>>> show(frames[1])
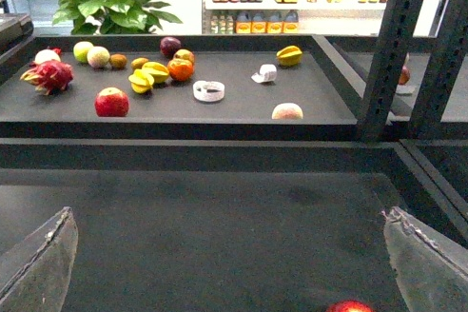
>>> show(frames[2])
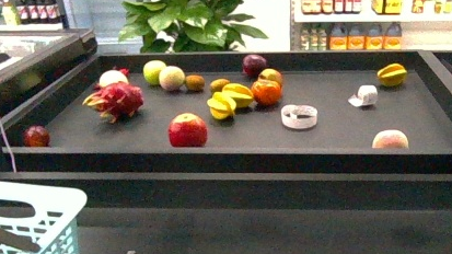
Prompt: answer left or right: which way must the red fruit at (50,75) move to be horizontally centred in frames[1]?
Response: Right.

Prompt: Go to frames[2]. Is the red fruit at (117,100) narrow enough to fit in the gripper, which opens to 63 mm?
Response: Nope.

